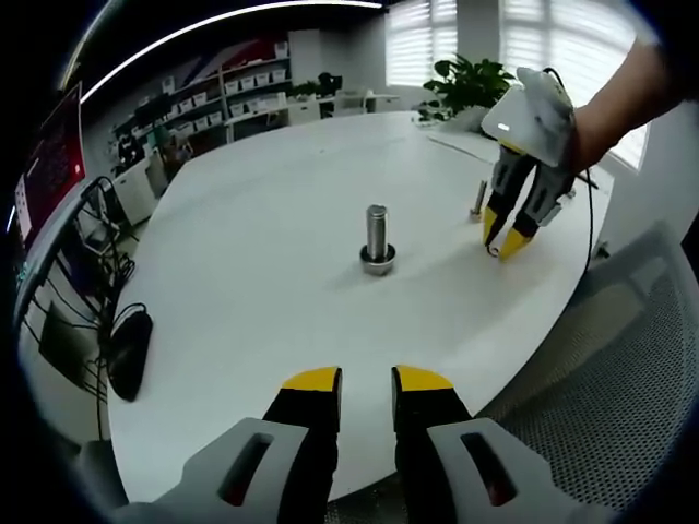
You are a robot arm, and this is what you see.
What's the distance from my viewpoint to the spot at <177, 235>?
approximately 12.5 in
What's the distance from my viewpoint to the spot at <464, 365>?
approximately 6.4 in
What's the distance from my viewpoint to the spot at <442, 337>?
approximately 7.2 in
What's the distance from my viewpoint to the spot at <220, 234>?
approximately 12.0 in
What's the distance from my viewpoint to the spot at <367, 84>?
approximately 140.8 in
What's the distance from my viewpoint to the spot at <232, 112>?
approximately 135.6 in
